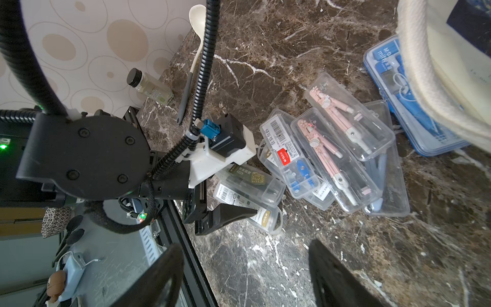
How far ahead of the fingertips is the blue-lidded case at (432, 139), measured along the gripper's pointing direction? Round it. 12 centimetres
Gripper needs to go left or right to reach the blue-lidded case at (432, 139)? right
